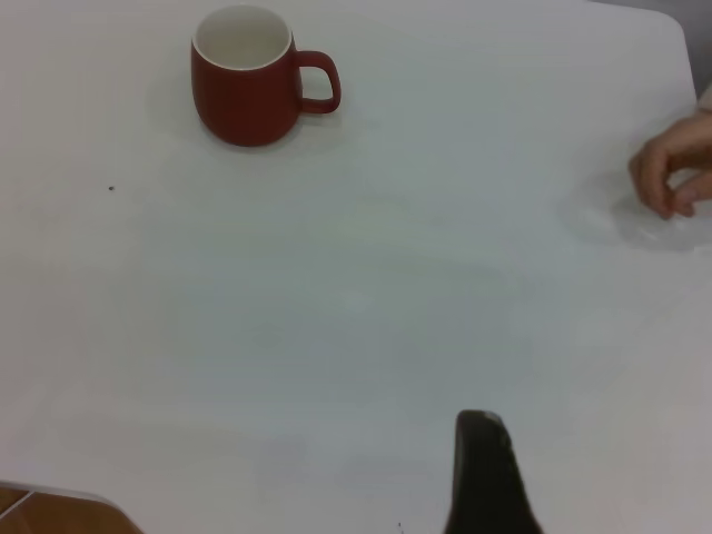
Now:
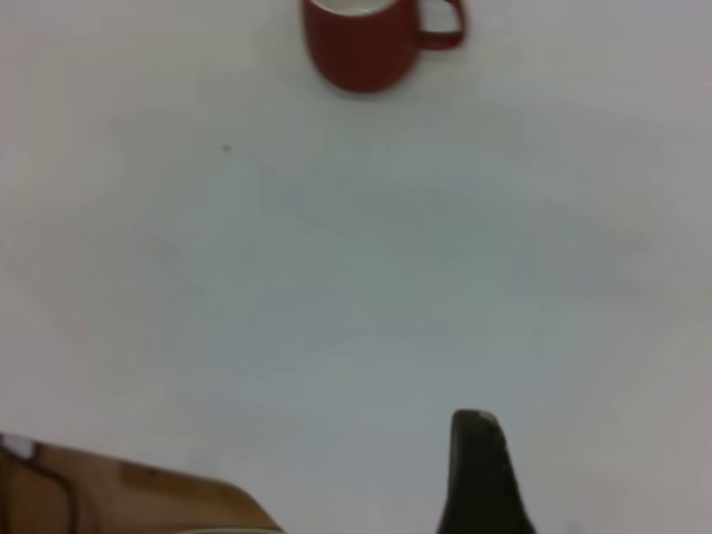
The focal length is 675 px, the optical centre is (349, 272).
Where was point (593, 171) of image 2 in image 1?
[447, 216]
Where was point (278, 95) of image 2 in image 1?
[169, 148]
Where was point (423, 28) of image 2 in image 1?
[302, 96]
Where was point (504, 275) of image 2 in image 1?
[375, 300]
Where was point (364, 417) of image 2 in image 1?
[245, 430]
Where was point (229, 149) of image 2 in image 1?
[120, 193]
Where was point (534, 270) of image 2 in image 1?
[401, 296]
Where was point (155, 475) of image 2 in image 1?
[27, 500]
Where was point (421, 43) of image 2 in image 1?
[301, 108]
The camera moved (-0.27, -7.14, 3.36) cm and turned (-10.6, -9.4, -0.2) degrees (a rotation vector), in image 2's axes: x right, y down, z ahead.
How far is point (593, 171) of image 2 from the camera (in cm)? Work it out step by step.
Same point in image 1: (447, 216)
Lens distortion: small
Corrected for the turn = (447, 216) rotated by (10.6, 9.4, 0.2) degrees = (570, 82)
Shift in y = 82 - 171 = -89 px
Pixels from centre = 82 - 272 = -190 px
Depth = (focal length * move down - pixels from centre * move ahead) / shift = (675 * (-7.14) - (-190) * 3.36) / (-89) = (-4819.5 - (-638.4)) / (-89) = -4181.1 / (-89) = 47.0 cm
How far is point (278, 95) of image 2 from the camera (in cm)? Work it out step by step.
Same point in image 1: (169, 148)
Lens distortion: small
Corrected for the turn = (169, 148) rotated by (10.6, 9.4, 0.2) degrees = (278, 18)
Shift in y = 18 - 95 = -77 px
Pixels from centre = 18 - 272 = -254 px
Depth = (focal length * move down - pixels from centre * move ahead) / shift = (675 * (-7.14) - (-254) * 3.36) / (-77) = (-4819.5 - (-853.44)) / (-77) = -3966.06 / (-77) = 51.5 cm
